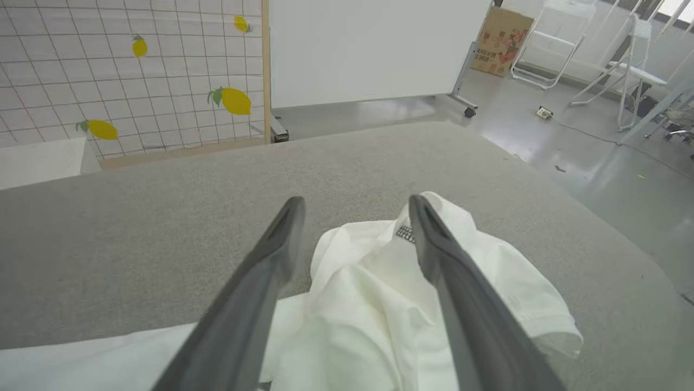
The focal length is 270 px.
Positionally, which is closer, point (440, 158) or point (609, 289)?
point (609, 289)

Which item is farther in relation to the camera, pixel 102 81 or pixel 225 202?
pixel 102 81

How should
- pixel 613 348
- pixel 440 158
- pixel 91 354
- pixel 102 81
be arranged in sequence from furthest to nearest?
pixel 102 81 → pixel 440 158 → pixel 613 348 → pixel 91 354

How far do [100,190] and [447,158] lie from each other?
0.481 meters

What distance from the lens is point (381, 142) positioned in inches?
18.16

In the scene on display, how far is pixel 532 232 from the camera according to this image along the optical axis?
0.365 m

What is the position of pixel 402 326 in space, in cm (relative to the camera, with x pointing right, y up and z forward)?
(2.9, -7.5, 14.1)

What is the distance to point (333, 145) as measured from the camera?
416mm

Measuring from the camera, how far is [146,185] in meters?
0.267

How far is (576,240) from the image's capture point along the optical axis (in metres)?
0.378

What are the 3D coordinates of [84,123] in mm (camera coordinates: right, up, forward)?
(-650, 157, 622)

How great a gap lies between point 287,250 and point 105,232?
229 millimetres

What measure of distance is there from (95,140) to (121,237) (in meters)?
0.663

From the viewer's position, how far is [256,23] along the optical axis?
2.197 feet

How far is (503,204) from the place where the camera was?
15.84 inches

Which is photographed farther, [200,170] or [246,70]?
[246,70]

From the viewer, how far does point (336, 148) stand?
0.410 m

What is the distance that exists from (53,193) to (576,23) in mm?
4097

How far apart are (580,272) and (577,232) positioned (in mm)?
97

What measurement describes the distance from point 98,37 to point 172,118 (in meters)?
0.232

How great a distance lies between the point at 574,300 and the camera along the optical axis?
0.287m

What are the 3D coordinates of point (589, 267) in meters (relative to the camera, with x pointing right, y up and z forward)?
(0.321, -0.107, 0.339)

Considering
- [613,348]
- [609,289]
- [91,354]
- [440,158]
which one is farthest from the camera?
[440,158]
